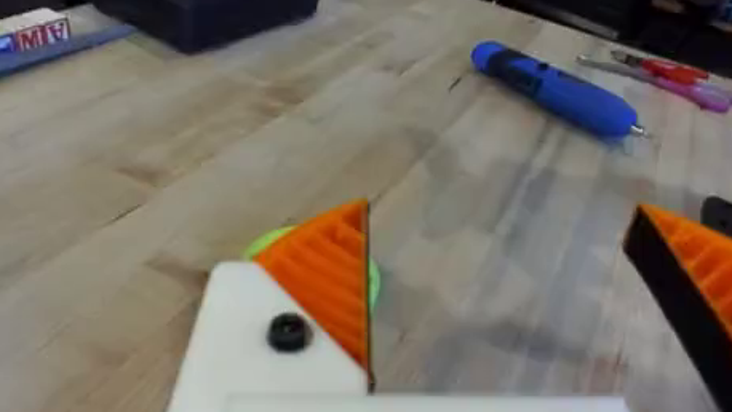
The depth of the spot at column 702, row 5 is 70.5 inches.
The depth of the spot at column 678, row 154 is 24.9 inches.
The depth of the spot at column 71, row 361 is 12.4 inches.
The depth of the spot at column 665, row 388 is 14.5 inches.
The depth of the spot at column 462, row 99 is 25.5 inches.
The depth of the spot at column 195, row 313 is 13.9 inches.
